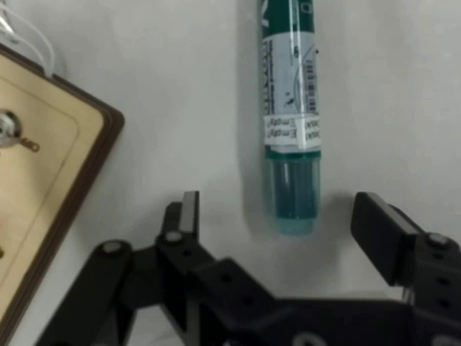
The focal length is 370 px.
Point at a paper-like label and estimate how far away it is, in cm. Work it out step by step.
Position in the image: (282, 78)
Edges: (287, 33), (293, 152)
Size in pixels = √((293 − 287)² + (152 − 33)²) = 119 px
Real size ≈ 4.7 cm
Distance from the camera = focal length × real size / size in pixels = 370 × 4.7 / 119 = 14.6 cm
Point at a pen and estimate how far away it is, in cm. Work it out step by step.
Position in the image: (288, 13)
Edges: (261, 112), (318, 110)
Size in pixels = √((318 − 261)² + (112 − 110)²) = 57 px
Real size ≈ 2.3 cm
Distance from the camera = focal length × real size / size in pixels = 370 × 2.3 / 57 = 14.9 cm
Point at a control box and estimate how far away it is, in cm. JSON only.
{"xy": [26, 198], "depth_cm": 14.8}
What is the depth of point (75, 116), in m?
0.145
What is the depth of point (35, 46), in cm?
16.6
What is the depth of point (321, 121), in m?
0.167
